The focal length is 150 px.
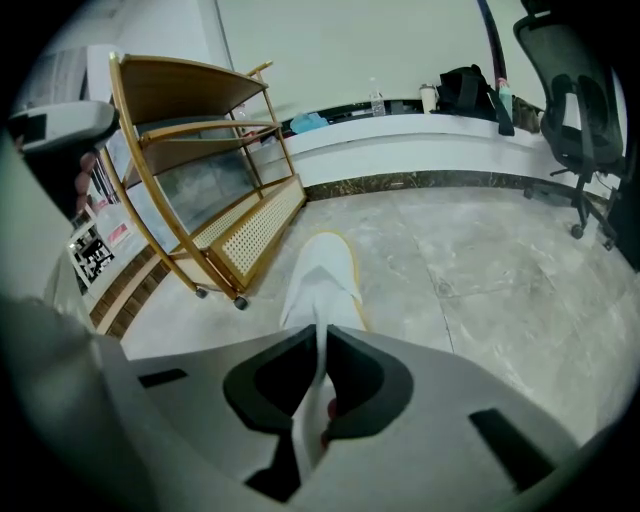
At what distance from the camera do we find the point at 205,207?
1.775ft

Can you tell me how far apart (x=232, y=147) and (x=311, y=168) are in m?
0.436

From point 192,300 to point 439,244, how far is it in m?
0.887

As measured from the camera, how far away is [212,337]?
0.327 m

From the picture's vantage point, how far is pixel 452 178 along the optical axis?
0.637 m

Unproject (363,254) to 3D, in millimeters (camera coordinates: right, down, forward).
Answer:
(126, 13, 442)

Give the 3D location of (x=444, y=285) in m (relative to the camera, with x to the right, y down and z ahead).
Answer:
(0.286, 0.082, 0.288)

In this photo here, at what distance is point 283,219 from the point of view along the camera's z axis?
23.61 inches

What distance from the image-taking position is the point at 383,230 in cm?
50.8

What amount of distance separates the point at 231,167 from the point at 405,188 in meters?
0.959

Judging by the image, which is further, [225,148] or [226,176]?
[226,176]

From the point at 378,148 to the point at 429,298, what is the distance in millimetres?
724

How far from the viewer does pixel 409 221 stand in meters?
0.512

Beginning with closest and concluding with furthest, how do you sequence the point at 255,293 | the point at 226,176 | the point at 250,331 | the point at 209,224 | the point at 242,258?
the point at 250,331
the point at 242,258
the point at 255,293
the point at 209,224
the point at 226,176

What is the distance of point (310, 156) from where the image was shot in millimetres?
738

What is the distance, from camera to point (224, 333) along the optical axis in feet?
1.091

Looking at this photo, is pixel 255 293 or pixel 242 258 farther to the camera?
pixel 255 293

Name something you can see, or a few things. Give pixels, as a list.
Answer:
- slipper [323, 284]
